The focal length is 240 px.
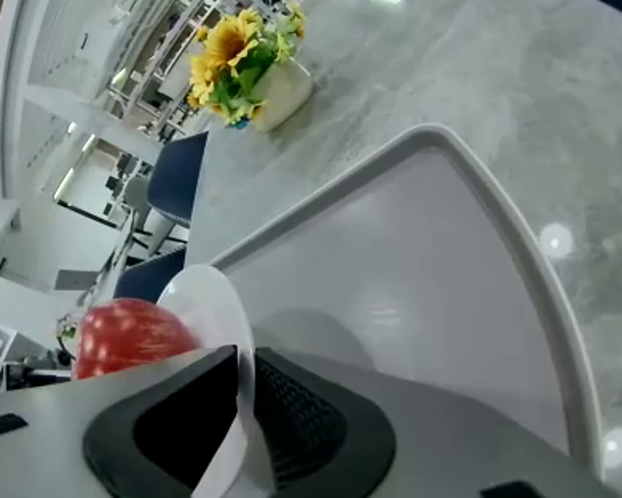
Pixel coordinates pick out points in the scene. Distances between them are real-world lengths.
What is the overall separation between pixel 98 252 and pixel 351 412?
203.35 inches

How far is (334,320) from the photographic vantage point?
184 millimetres

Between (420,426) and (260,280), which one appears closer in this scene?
(420,426)

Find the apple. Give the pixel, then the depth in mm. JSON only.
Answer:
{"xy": [133, 337], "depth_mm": 103}

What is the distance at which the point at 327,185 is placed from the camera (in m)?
0.21

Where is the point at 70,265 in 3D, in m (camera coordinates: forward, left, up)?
(2.899, 4.134, -0.391)

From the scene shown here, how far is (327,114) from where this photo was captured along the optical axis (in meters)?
0.29

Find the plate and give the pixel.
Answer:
(211, 307)

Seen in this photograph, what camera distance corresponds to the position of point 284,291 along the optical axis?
0.731ft

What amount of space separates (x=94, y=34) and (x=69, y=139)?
10.693 feet

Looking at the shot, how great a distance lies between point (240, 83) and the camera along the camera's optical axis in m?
0.26

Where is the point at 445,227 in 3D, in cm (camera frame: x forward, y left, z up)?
(15.6, -8.8, 1.3)

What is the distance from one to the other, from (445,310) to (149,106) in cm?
346.1

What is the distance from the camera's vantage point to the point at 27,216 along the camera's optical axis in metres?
2.36

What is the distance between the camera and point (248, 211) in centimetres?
32.8

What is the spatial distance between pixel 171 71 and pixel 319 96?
95.08 inches

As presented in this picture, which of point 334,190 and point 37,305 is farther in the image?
point 37,305

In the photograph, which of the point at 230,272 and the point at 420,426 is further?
the point at 230,272

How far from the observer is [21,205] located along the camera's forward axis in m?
2.16
